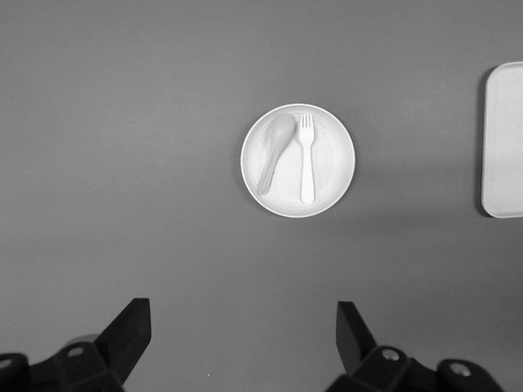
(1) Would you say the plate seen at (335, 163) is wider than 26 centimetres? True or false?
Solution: false
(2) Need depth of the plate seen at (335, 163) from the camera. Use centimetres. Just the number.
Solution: 57.3
